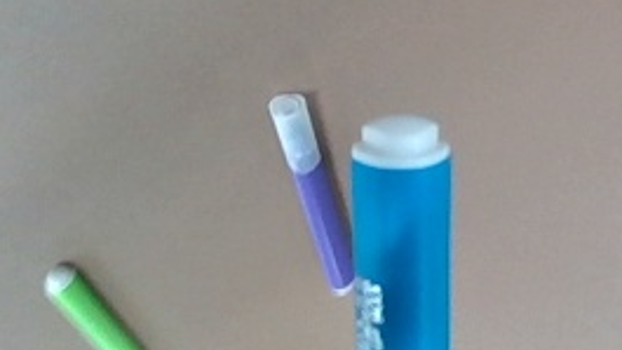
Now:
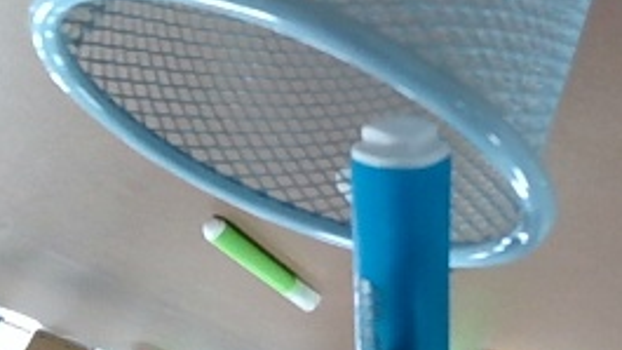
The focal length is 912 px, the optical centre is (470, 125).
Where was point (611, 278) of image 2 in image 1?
[552, 207]
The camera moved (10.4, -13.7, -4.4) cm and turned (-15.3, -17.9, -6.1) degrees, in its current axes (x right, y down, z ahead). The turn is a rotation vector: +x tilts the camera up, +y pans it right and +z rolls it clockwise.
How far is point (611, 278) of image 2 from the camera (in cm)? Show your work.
Match in image 1: (552, 207)
Lens distortion: small
Without the rotation = (552, 207) rotated by (15.3, 17.9, 6.1) degrees = (865, -18)
Shift in y = -18 - 278 = -296 px
Pixels from centre = -18 - 125 = -143 px
Depth = (focal length * move down - pixels from centre * move ahead) / shift = (912 * (-13.7) - (-143) * (-4.4)) / (-296) = (-12494.4 - 629.2) / (-296) = -13123.6 / (-296) = 44.3 cm
